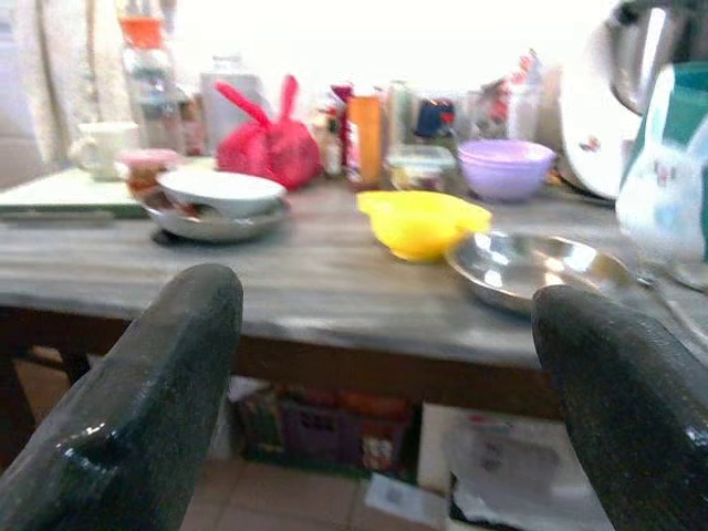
From the lens, the table at pixel [332, 299] is about 40.3cm away.
The distance separating the point at [116, 319] and the point at [79, 30] is roughly 87.8cm.
Checking the point at [448, 31] against the point at [40, 81], the farther from the camera turns out to be the point at [40, 81].
